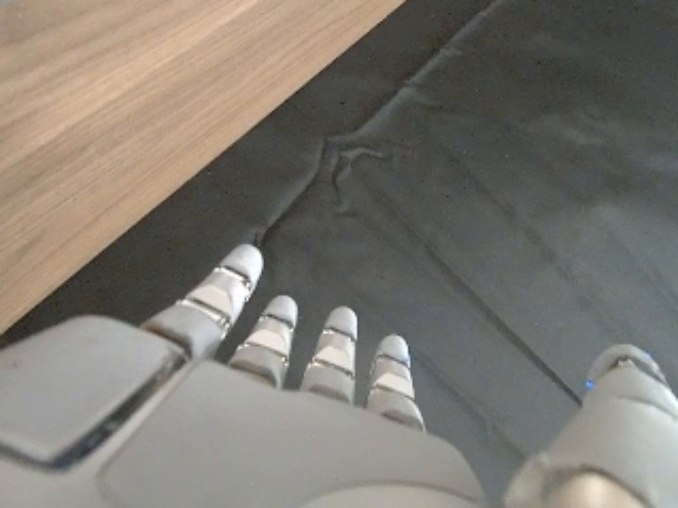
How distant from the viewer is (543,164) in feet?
1.881

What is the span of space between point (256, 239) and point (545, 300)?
1.066 ft

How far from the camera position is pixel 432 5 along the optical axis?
0.600 meters

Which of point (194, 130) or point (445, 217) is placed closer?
point (194, 130)

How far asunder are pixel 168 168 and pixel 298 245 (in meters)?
0.136

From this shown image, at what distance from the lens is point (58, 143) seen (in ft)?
0.842

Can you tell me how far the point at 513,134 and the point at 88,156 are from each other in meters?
0.467

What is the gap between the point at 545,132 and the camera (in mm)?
587

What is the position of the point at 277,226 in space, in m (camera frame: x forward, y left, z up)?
(0.465, 0.059, 0.024)

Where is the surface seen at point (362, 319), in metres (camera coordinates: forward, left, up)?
(0.460, -0.024, -0.061)

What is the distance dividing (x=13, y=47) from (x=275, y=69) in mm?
241

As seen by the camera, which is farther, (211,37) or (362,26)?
(362,26)

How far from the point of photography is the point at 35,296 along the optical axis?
1.158 feet

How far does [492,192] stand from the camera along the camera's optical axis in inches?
21.38

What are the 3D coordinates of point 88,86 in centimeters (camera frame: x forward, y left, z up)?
(24.4, 12.3, 7.6)

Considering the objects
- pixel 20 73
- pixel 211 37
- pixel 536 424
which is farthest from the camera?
pixel 536 424

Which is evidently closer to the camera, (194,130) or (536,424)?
(194,130)

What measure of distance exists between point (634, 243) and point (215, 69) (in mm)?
529

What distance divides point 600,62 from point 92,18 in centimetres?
65.3

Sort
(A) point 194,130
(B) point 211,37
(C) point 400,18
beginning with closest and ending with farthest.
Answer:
(B) point 211,37, (A) point 194,130, (C) point 400,18

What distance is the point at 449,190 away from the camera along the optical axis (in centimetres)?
52.8

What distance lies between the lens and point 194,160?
41.0 centimetres

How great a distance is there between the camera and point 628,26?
0.678 metres
